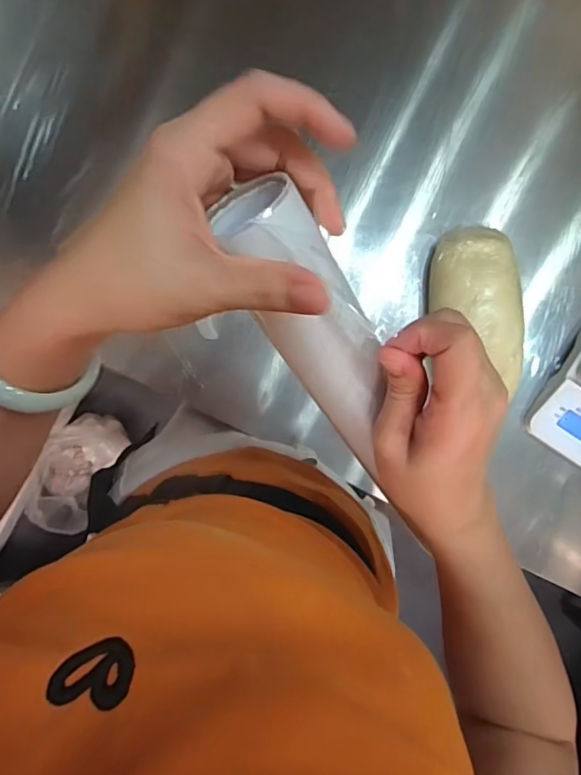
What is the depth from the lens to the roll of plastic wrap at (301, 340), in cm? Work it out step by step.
Edge pixels: (224, 196), (376, 477)
Actual size across the view ~ 15.8 cm
Apparent size = sqrt((376 - 224)**2 + (477 - 196)**2) = 319 px
Focal length ~ 510 px
Distance from the camera = focal length * actual size / apparent size = 510 * 15.8 / 319 = 25.3 cm
